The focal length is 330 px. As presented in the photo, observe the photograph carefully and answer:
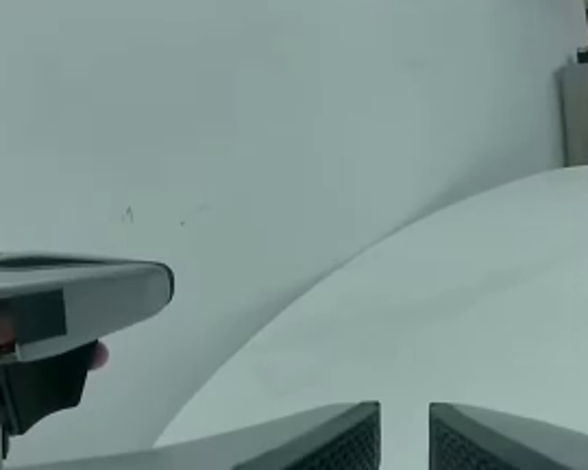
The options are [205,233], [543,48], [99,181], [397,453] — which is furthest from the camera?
[543,48]

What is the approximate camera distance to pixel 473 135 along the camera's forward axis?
73.9 cm

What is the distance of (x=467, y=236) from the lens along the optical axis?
1.693 ft

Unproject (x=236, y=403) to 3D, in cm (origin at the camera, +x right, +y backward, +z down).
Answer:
(-7.1, -35.6, 18.4)

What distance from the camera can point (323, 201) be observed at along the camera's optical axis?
54.3 cm

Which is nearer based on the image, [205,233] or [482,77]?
[205,233]

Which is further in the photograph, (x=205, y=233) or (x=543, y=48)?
(x=543, y=48)

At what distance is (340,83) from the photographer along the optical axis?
52.9 cm

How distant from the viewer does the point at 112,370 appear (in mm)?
407

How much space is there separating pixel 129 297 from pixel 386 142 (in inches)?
21.49

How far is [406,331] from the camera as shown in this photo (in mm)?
357

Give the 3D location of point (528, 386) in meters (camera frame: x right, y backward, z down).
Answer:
(0.195, -0.222, 0.135)

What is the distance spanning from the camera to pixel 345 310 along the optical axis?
446 millimetres

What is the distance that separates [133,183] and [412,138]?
1.649 ft

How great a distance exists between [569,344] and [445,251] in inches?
10.78

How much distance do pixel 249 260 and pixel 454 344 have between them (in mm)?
304

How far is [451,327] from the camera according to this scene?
33.2 centimetres

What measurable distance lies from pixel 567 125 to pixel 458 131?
0.87 m

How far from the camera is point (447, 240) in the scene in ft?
1.73

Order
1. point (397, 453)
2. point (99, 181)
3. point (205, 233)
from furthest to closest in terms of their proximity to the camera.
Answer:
1. point (205, 233)
2. point (99, 181)
3. point (397, 453)

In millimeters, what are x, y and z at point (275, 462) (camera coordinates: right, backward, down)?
(-7, -71, 53)

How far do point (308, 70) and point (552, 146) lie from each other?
45.51 inches

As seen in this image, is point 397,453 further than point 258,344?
No
